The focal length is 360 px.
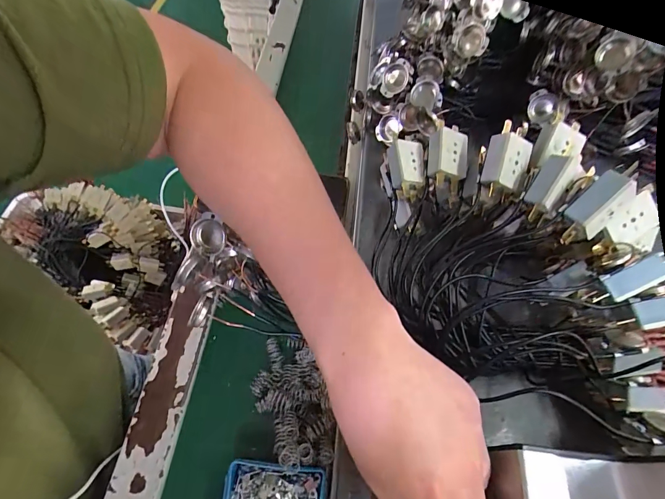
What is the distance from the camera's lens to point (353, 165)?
0.457 m

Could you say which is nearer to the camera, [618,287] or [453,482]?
[453,482]

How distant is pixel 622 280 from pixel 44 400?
40.0cm

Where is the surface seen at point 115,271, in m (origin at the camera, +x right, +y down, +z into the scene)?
(-0.424, 0.043, 0.703)

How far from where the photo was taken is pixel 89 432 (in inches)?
11.31

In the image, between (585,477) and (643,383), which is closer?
(585,477)

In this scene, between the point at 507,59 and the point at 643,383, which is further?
the point at 507,59

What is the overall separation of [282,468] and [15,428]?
0.574 feet

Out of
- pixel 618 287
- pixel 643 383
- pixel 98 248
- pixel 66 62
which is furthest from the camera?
pixel 98 248

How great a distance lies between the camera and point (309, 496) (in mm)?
262

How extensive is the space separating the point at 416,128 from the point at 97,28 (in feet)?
0.922

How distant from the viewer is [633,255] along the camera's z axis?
23.8 centimetres

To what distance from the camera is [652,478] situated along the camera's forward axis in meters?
0.193

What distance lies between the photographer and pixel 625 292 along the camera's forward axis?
0.236 meters

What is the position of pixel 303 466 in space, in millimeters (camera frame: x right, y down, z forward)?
(-21, 157, 261)

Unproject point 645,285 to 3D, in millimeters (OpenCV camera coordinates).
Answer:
(203, 23, 234)

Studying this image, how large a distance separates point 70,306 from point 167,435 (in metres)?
0.125

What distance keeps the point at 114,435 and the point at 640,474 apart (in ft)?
1.229

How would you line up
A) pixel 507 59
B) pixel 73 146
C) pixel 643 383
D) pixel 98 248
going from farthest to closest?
pixel 98 248 > pixel 507 59 > pixel 643 383 > pixel 73 146

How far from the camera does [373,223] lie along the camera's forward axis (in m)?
0.393

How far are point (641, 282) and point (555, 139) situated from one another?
0.117 m

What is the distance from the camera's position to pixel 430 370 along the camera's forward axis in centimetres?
20.6

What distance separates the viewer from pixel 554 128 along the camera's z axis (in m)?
0.275
